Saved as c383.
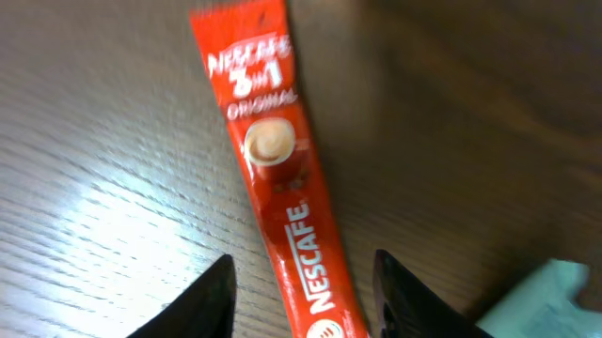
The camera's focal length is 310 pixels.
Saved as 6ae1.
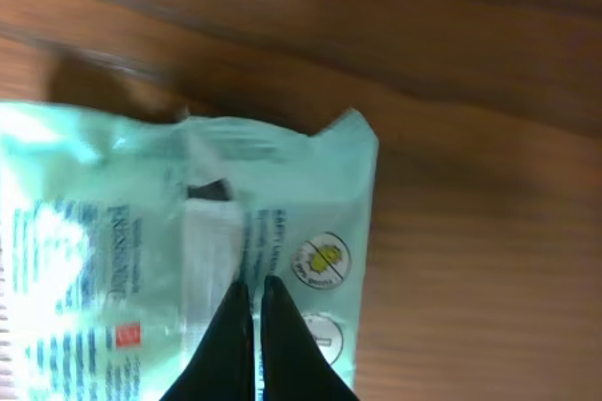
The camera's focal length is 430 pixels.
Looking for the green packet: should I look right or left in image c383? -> Right.
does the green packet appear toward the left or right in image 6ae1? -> Left.
